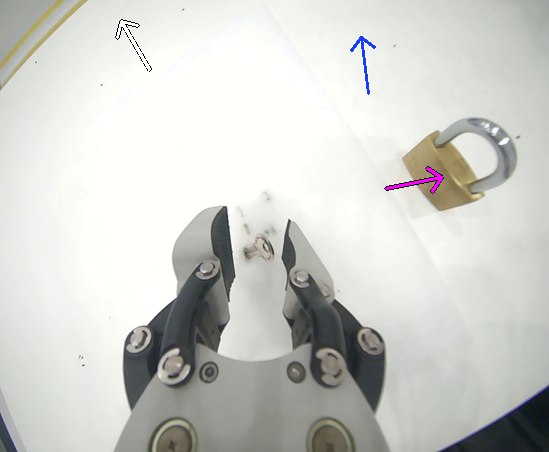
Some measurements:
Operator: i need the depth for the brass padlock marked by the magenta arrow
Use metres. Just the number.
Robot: 0.115
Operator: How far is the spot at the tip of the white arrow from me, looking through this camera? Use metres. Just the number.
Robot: 0.213
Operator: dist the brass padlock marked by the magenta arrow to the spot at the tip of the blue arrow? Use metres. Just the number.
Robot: 0.132
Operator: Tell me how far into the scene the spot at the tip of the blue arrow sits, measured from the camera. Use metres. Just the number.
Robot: 0.154
